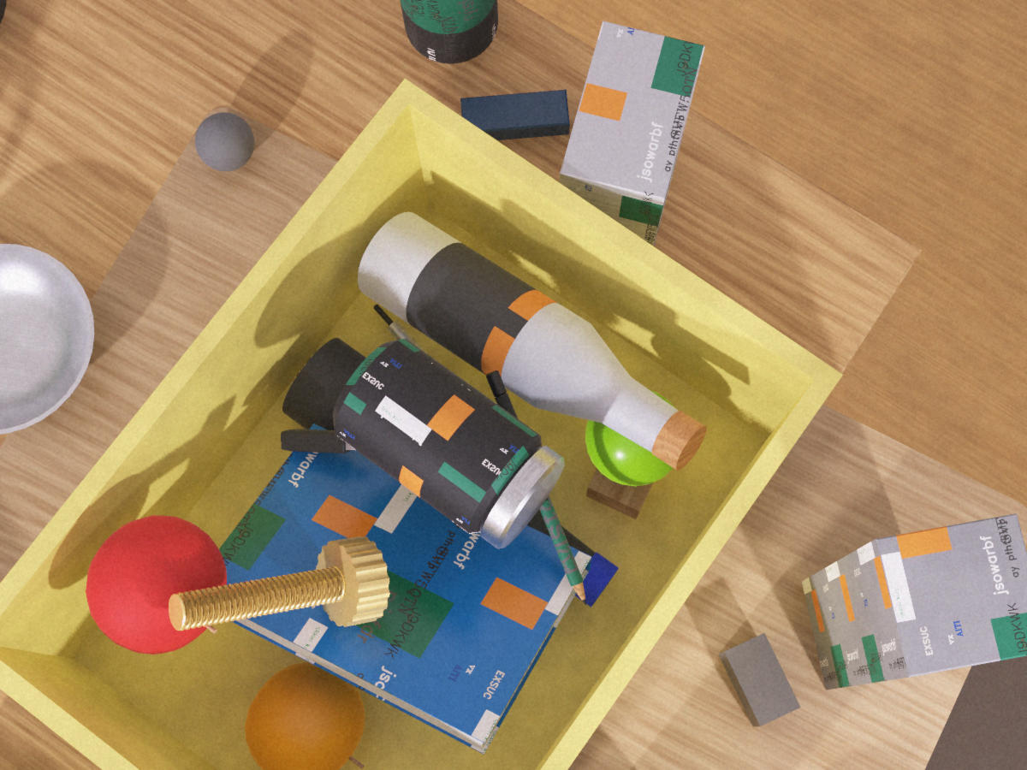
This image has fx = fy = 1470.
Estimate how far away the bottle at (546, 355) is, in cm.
89.4
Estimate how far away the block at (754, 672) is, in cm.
87.8
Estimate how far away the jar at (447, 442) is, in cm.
80.8
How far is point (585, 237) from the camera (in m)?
0.85
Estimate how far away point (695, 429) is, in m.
0.83
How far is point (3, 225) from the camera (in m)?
1.01
